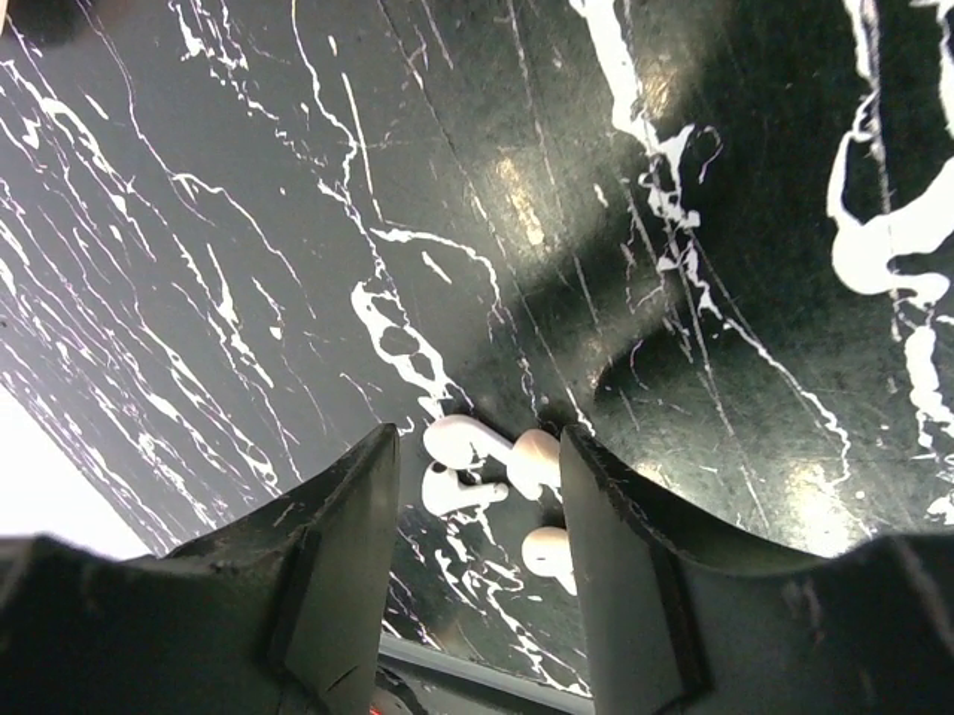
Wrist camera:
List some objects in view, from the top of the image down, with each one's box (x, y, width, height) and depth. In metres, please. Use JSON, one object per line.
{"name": "white mushroom-shaped plastic piece", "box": [423, 416, 136, 84], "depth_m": 0.182}
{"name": "white mushroom-shaped plastic piece", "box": [422, 462, 88, 55], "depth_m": 0.201}
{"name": "white mushroom-shaped plastic piece", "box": [522, 527, 55, 69], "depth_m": 0.184}

